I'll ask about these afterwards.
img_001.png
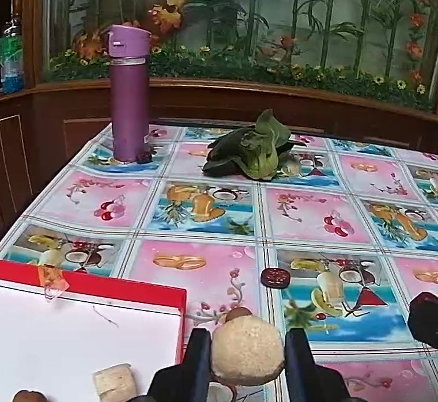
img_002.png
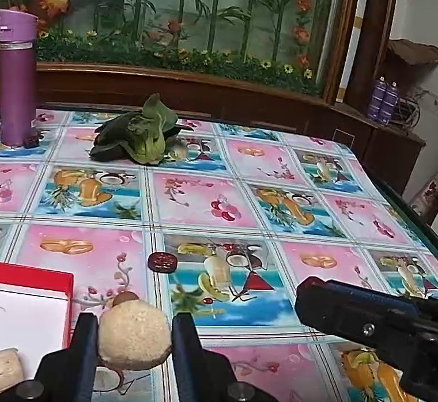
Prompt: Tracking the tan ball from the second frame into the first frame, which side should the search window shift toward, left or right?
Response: right

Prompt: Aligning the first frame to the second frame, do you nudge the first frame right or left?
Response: left

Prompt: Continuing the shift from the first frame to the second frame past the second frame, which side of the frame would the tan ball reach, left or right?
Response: left

